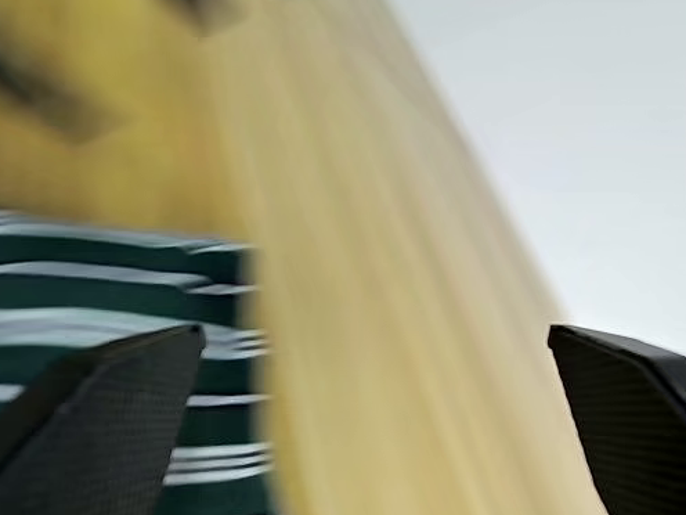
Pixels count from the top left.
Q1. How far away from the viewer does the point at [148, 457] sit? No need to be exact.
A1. 0.07 m

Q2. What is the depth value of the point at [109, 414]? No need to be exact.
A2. 0.06 m

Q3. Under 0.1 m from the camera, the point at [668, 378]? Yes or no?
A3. yes

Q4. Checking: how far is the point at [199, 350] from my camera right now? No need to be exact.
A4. 0.09 m

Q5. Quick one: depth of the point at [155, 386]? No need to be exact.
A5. 0.07 m

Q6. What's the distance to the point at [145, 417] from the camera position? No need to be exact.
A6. 0.07 m

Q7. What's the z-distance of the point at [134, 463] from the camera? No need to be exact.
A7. 0.07 m

